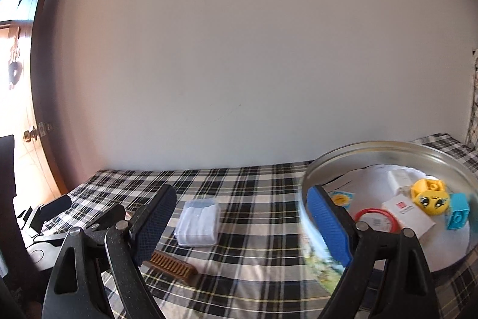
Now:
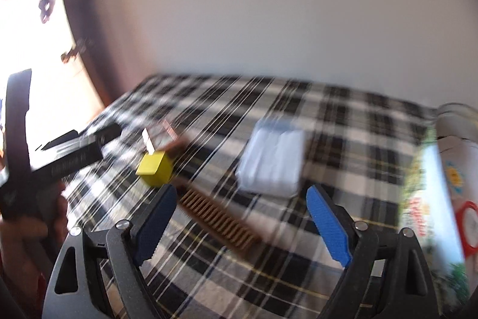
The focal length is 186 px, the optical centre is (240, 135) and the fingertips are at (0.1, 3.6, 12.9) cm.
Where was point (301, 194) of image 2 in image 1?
[220, 243]
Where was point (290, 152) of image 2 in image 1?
[208, 218]
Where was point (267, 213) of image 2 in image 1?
[199, 256]
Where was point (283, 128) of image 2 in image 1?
[205, 204]
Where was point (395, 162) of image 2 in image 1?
[295, 208]
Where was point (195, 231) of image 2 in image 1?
[153, 274]
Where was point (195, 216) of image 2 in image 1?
[152, 263]
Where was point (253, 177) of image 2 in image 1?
[185, 235]
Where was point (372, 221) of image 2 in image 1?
[277, 248]
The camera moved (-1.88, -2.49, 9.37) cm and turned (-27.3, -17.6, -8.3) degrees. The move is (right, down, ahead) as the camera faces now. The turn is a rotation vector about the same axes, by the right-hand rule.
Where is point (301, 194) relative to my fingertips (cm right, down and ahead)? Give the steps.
Match in image 1: (220, 243)
Lens distortion: too large to triangulate
Depth by eye: about 14.8 cm
Right of the camera: about 5.2 cm
Down from the camera: about 5.1 cm
From the fingertips = (right, down, depth) - fingertips = (5.2, 5.1, 14.8) - (0.1, 3.6, 12.9) = (5.1, 1.5, 1.9) cm
Is that point where the fingertips would close? no
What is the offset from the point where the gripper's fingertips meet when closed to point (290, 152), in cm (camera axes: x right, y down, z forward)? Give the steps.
Match in image 1: (208, 218)
Lens distortion: too large to triangulate
Depth by eye: about 16.4 cm
Right of the camera = (x - centre x) * depth / focal length = (290 - 240) * 16.4 / 186 = 4.4 cm
Down from the camera = (y - centre y) * depth / focal length = (152 - 135) * 16.4 / 186 = 1.5 cm
From the fingertips = (right, down, depth) - fingertips = (4.4, 1.5, 16.4) - (0.1, 3.6, 12.9) = (4.3, -2.1, 3.5) cm
Is that point where the fingertips would close? no
